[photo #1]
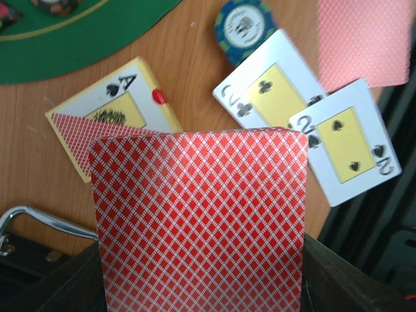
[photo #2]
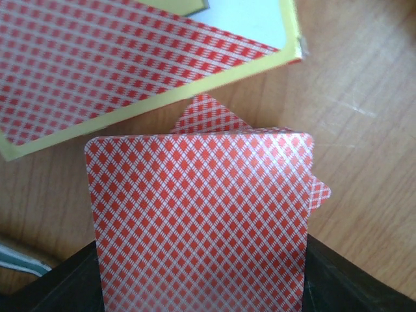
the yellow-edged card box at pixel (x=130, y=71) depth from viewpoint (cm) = 6.7
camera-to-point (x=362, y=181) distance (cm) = 9.4
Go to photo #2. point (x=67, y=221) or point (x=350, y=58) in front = point (x=350, y=58)
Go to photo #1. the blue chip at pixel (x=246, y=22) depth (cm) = 17.3
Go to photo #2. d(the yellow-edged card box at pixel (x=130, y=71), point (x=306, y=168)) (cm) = 5.4
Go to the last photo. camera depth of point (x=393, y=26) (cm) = 7.6
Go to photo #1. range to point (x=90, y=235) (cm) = 23.4
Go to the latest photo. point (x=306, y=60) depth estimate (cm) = 8.1
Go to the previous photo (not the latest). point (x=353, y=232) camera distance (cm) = 23.2
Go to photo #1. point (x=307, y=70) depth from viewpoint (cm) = 18.4
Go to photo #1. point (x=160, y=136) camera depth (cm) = 6.8
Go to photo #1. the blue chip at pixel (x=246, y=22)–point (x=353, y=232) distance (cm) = 20.4
